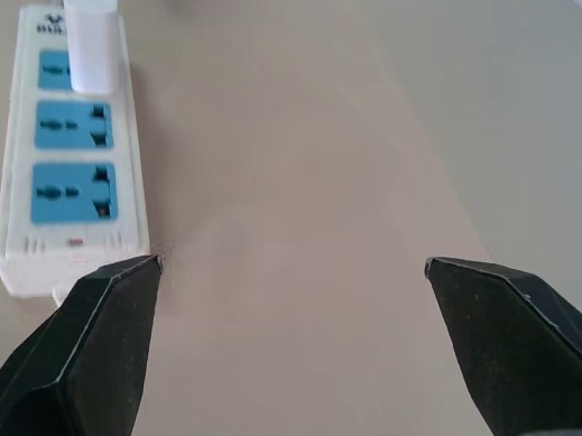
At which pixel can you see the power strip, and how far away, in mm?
[74, 158], 200 mm

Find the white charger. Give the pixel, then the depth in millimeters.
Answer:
[90, 30], 204 millimeters

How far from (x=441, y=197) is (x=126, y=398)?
282 mm

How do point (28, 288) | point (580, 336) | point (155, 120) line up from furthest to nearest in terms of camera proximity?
point (155, 120), point (28, 288), point (580, 336)

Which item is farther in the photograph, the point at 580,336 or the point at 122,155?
the point at 122,155

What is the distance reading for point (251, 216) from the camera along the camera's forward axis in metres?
0.250

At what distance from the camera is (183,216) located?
0.233m

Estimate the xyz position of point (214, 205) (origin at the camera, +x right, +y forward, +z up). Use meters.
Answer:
(-0.043, 0.245, 0.007)

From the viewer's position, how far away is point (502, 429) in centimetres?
7.8

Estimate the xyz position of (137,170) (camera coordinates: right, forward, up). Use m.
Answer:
(-0.074, 0.210, 0.023)

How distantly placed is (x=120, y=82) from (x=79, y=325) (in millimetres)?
208

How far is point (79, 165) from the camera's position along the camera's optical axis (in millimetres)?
198

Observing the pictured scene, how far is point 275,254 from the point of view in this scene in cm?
24.0

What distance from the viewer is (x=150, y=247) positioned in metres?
0.215

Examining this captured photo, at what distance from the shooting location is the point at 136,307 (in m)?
0.083

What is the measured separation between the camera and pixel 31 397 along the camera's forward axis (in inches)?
2.11

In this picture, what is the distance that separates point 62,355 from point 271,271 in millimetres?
177

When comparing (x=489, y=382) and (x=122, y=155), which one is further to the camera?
(x=122, y=155)
